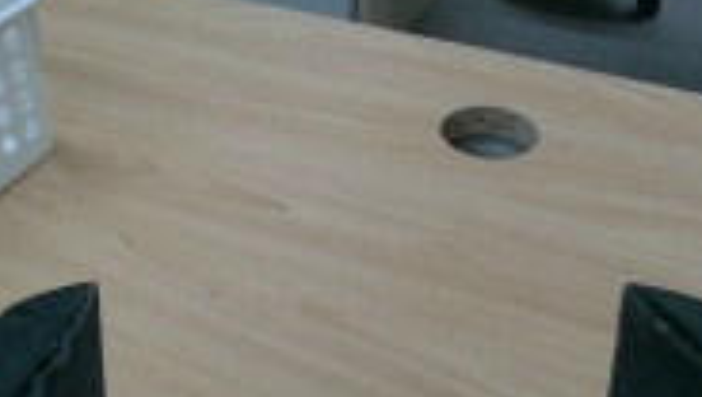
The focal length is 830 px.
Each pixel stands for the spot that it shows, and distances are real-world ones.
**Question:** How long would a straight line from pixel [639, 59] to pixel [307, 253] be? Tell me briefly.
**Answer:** The estimated distance from pixel [307, 253] to pixel [639, 59] is 151.8cm.

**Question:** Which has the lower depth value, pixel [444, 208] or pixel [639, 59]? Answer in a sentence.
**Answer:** In this photo, of pixel [444, 208] and pixel [639, 59], the one closer to the camera is pixel [444, 208].

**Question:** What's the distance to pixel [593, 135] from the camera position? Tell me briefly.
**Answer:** Pixel [593, 135] is at a depth of 43.4cm.

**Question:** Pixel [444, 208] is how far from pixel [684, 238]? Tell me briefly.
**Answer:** From pixel [684, 238] to pixel [444, 208] it is 10.3cm.

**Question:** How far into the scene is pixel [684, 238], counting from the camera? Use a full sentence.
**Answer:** The distance from the camera to pixel [684, 238] comes out to 37.0cm.

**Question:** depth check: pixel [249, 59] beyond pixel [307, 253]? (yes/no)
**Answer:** yes

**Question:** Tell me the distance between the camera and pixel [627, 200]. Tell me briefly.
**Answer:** Pixel [627, 200] has a depth from the camera of 39.1cm.

